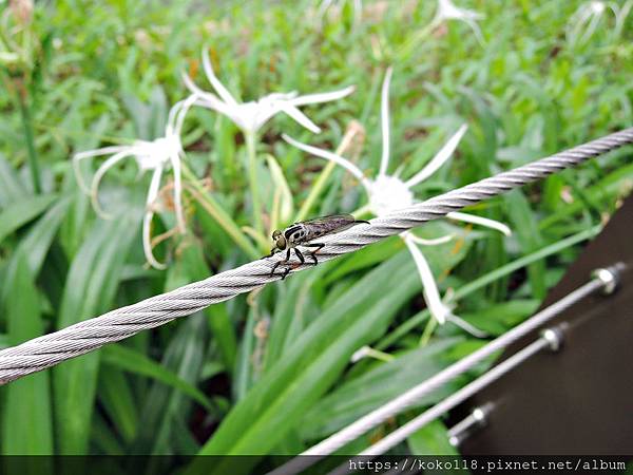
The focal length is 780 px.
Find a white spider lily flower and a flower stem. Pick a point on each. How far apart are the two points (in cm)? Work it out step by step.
White spider lily flower: pixel (403, 196), depth: about 44.4 cm
Flower stem: pixel (254, 181), depth: about 47.0 cm
Offset in the image plane: about 8.7 cm
Depth offset = 47.0 - 44.4 = 2.6 cm
Distance = sqrt(offset in the image plane^2 + depth offset^2) = sqrt(8.7^2 + 2.6^2) = 9.1 cm
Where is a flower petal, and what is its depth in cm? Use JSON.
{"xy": [385, 121], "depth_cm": 44.3}
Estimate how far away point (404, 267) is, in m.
0.537
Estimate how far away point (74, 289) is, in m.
0.500
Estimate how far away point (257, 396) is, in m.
0.454
